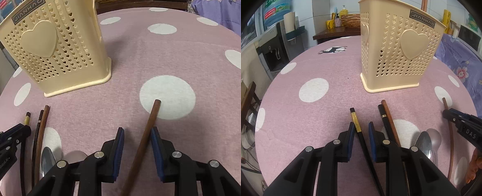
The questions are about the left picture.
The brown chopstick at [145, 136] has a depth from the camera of 12.2 cm.
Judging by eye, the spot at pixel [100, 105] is 16.4 cm from the camera.
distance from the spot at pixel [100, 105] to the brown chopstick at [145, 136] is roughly 7.3 cm
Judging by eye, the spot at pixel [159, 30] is 25.5 cm from the camera.
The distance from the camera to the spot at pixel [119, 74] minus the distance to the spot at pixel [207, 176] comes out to 14.1 cm.
